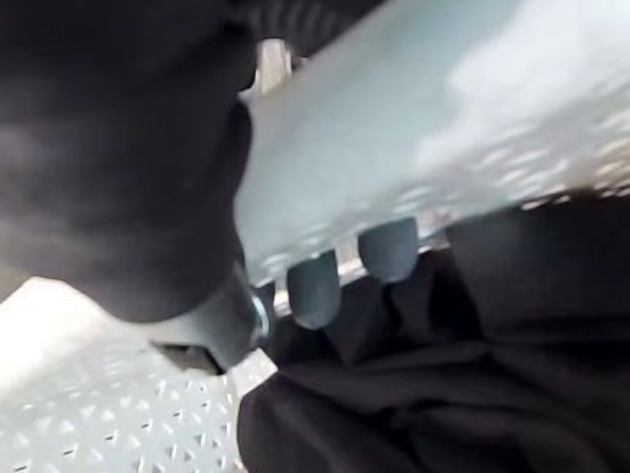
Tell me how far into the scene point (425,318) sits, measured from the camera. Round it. 6 inches
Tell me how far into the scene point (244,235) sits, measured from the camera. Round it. 3 inches
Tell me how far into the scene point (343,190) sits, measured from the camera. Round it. 3 inches
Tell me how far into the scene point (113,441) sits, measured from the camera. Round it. 8 inches
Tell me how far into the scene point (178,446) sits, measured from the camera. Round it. 9 inches
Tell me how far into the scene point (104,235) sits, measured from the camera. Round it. 2 inches
